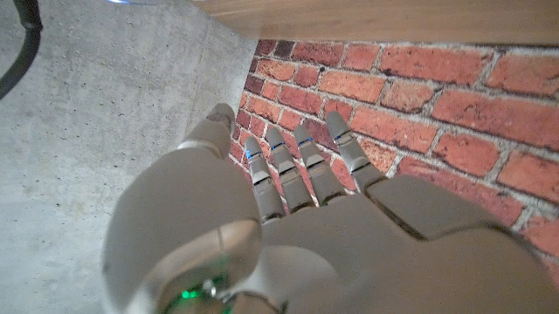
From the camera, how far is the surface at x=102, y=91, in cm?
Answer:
61.5 centimetres, roughly.
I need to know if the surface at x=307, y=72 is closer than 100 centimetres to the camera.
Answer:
Yes
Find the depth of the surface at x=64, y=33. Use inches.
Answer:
Close to 20.6 inches.
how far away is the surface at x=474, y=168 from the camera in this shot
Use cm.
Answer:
Its depth is about 35.7 centimetres.
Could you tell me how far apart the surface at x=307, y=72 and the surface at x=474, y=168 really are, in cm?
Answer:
Roughly 46.7 centimetres in a straight line.
